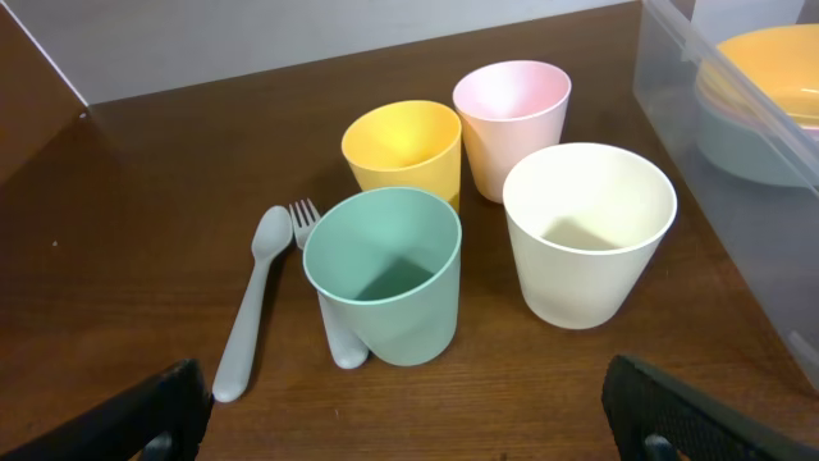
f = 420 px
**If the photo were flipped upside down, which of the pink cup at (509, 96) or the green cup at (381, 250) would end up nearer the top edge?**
The green cup.

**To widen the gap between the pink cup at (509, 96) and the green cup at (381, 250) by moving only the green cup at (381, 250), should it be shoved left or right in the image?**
Left.

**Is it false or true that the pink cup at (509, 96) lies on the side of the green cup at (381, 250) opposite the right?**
False.

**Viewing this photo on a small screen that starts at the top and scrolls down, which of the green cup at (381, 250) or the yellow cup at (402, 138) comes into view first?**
The yellow cup.

